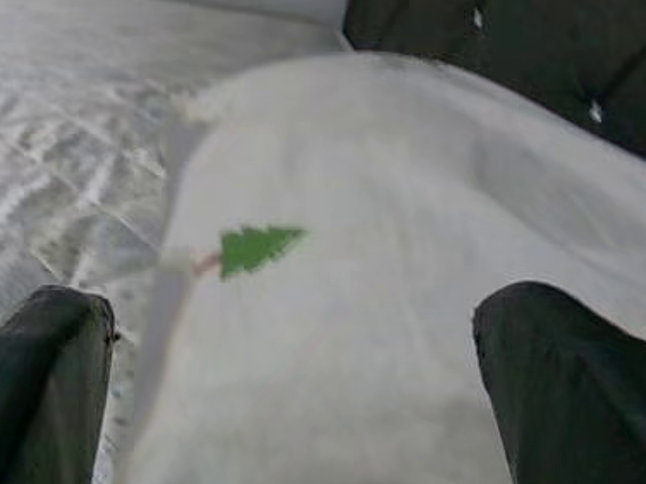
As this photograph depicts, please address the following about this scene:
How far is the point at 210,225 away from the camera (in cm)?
38.3

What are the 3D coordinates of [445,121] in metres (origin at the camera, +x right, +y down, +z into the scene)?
(0.074, -0.073, 0.441)

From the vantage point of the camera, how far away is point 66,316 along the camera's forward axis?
0.277 ft

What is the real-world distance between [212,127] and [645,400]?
1.583 feet

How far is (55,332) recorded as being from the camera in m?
0.078

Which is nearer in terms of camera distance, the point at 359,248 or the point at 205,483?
the point at 205,483

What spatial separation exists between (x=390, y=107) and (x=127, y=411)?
25.3 centimetres

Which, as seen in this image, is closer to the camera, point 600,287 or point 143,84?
point 600,287

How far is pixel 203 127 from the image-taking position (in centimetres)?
54.6

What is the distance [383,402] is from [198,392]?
0.246 ft

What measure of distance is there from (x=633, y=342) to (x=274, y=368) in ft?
0.690

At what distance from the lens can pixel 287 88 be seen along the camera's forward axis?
529 millimetres

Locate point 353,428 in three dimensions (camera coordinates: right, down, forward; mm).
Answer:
(11, 69, 259)

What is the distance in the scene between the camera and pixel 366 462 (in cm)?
25.3

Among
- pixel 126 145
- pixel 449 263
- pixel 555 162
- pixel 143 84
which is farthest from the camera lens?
pixel 143 84

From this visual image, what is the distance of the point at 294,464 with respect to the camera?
254mm

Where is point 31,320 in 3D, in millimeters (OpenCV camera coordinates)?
(-35, 9, 81)

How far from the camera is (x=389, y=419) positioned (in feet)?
0.853

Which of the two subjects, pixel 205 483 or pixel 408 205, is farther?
pixel 408 205

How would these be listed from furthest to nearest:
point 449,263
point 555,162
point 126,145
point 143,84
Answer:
point 143,84 → point 126,145 → point 555,162 → point 449,263

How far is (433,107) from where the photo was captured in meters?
0.464

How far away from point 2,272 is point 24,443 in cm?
48.4

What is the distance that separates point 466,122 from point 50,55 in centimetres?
71.5
